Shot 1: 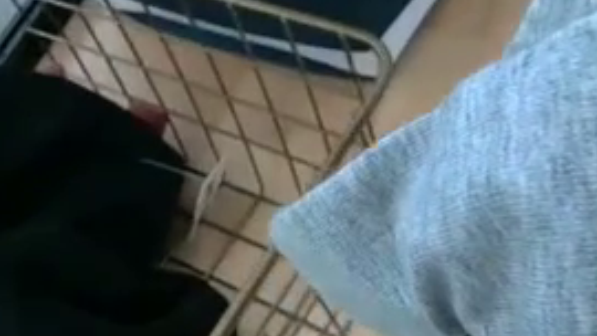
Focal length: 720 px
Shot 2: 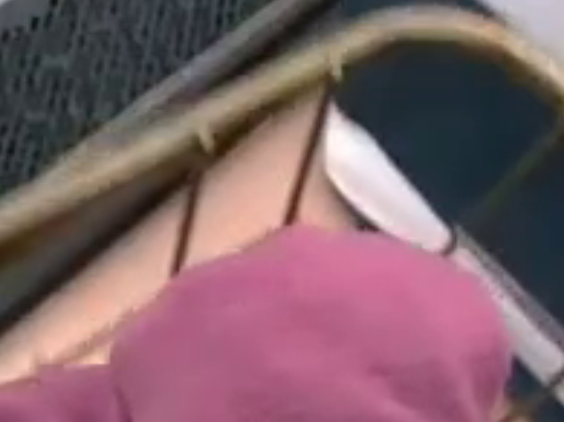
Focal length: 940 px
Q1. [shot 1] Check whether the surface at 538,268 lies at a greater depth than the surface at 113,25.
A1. No.

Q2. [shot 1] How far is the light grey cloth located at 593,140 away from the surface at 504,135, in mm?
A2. About 11 mm.

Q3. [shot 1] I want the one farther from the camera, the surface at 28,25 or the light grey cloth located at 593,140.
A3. The surface at 28,25.

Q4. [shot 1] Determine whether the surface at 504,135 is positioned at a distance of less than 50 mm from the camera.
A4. No.

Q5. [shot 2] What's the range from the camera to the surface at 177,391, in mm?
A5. About 79 mm.

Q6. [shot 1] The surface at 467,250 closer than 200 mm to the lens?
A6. Yes.

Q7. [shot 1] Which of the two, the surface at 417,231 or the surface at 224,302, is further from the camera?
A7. The surface at 224,302.

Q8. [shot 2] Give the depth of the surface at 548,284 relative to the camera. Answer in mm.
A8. About 227 mm.

